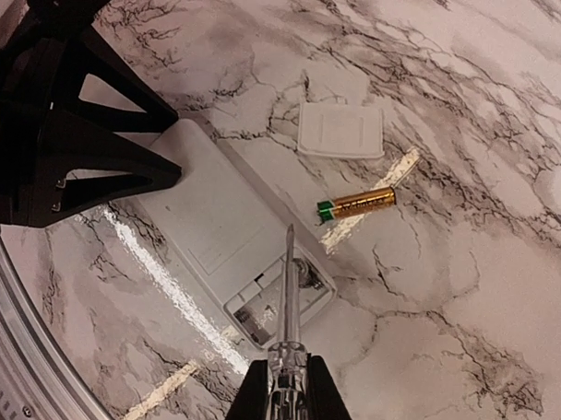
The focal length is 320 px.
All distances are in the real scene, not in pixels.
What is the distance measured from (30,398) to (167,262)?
0.597 feet

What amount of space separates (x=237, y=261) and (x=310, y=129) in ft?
0.279

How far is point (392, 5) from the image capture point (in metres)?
0.190

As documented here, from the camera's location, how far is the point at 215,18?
20.0 cm

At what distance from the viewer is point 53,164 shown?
0.095 metres

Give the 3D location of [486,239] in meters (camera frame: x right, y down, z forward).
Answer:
(0.123, 0.018, 0.162)

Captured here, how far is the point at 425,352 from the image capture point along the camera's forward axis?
156mm

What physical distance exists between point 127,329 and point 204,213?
92 mm

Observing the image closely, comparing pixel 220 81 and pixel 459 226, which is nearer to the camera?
pixel 459 226

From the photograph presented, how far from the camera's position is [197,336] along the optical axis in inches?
6.63

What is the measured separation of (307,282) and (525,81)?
21.4cm

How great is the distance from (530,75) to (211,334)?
286mm

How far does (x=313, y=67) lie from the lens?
0.187 meters

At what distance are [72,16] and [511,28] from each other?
0.946 ft

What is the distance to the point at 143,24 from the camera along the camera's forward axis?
8.14 inches

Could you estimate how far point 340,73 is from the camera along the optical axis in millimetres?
185

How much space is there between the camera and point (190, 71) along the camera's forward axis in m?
0.194

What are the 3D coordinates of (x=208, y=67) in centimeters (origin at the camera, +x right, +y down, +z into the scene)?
(-4.7, -9.5, 19.3)

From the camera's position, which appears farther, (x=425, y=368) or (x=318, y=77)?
(x=318, y=77)

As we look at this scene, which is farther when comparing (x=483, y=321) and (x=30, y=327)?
(x=30, y=327)

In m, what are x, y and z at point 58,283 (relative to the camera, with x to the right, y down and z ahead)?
(-0.155, 0.051, 0.181)
